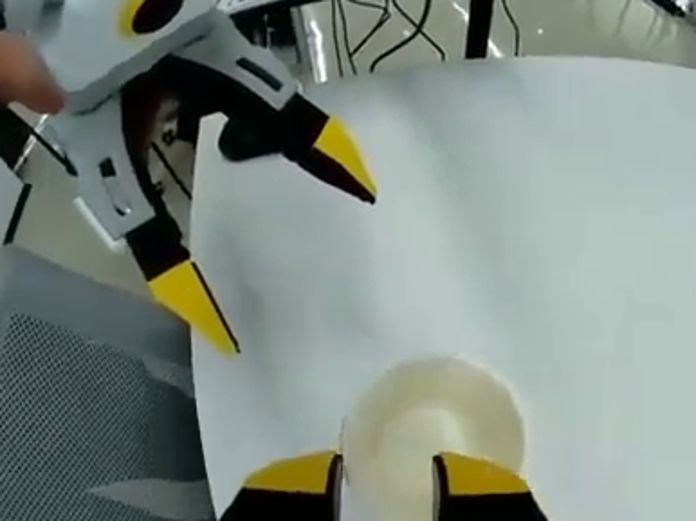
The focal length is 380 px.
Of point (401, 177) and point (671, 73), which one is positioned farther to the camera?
point (671, 73)

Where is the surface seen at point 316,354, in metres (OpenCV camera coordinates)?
(-0.023, 0.068, 0.268)

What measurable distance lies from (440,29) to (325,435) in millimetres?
2091

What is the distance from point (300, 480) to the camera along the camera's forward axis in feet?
0.286

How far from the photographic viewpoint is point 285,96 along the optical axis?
6.60 inches

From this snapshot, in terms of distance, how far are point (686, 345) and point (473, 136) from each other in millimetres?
291

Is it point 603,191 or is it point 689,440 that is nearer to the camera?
point 689,440

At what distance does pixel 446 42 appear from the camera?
5.434ft

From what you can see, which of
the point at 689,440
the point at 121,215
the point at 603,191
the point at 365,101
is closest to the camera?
the point at 121,215

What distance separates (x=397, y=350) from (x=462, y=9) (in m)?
2.364

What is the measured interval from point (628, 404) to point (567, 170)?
0.231 m

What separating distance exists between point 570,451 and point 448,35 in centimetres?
203.1

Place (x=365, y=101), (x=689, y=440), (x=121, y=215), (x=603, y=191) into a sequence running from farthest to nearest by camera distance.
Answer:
(x=365, y=101) → (x=603, y=191) → (x=689, y=440) → (x=121, y=215)

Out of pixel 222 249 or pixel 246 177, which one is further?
pixel 246 177

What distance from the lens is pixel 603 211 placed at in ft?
0.977

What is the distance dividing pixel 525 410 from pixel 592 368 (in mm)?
65

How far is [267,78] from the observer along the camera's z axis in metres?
0.163

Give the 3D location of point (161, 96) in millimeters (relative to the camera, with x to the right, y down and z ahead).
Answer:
(-95, -82, 162)

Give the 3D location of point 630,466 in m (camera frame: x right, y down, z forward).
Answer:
(0.206, 0.153, 0.192)

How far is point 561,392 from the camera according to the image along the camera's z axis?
0.230 m

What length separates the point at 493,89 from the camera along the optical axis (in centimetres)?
39.5

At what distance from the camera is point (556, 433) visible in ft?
0.710

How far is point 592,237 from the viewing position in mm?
286
